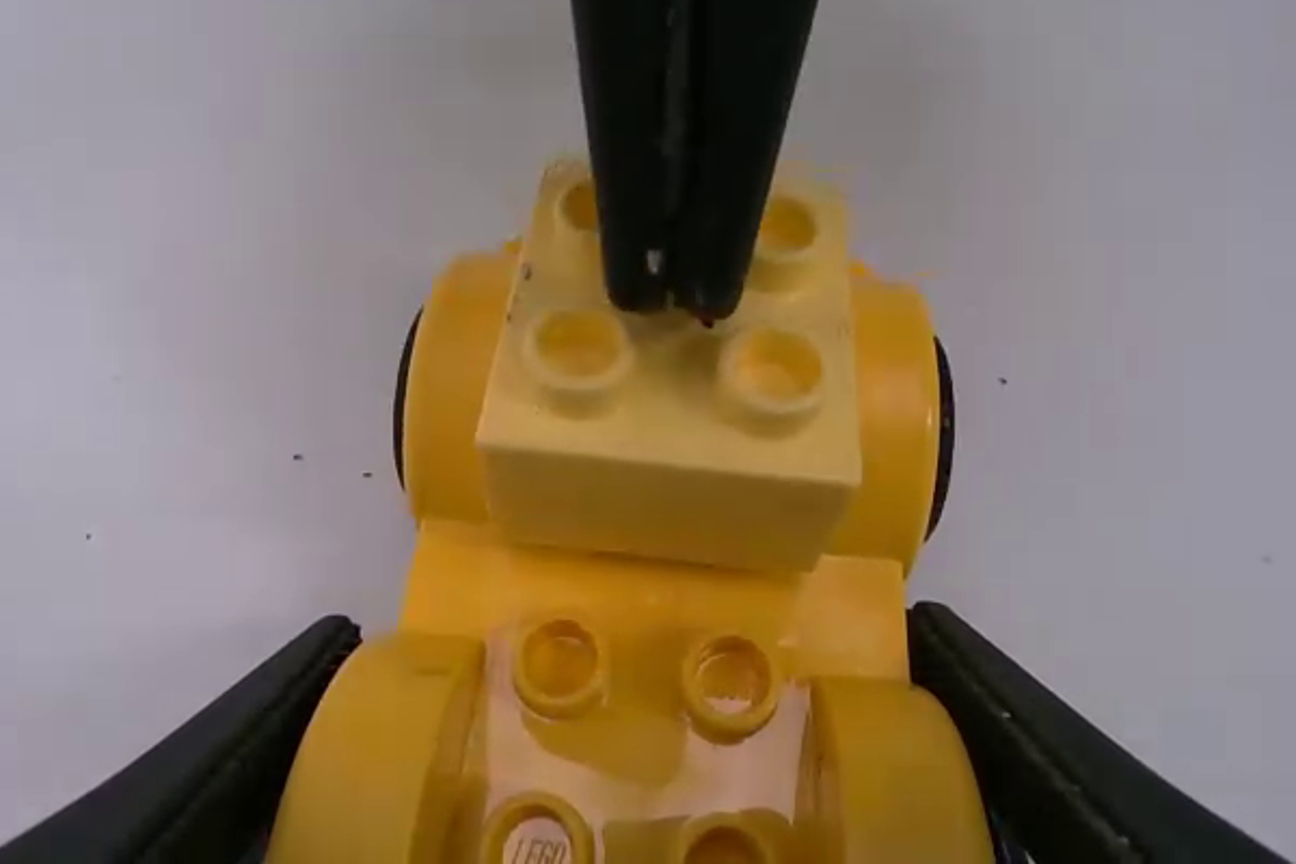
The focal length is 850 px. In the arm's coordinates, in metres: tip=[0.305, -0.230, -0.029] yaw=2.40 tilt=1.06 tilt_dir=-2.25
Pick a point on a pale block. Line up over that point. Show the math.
Pale block: pixel (668, 495)
Spot straight below the gripper: (627, 659)
Gap right in the image ≈ 0.007 m
Gap up in the image ≈ 0.007 m
Image right, in the arm's axes = (cos(yaw), sin(yaw)) = (cos(2.40), sin(2.40)) = (-0.737, 0.675)
Image up, in the arm's axes = (-sin(yaw), cos(yaw)) = (-0.675, -0.737)
Move = gap right · image right + gap up · image up = 0.007 · (-0.737, 0.675) + 0.007 · (-0.675, -0.737) = (-0.010, 0.000) m
Target = tip + move = (0.305, -0.230) + (-0.010, 0.000) = (0.295, -0.230) m
Distance to move = √((-0.010)² + 0.000²) = 0.010 m
Lined up before moving (within 0.02 m)? 0.010 < 0.02, so yes
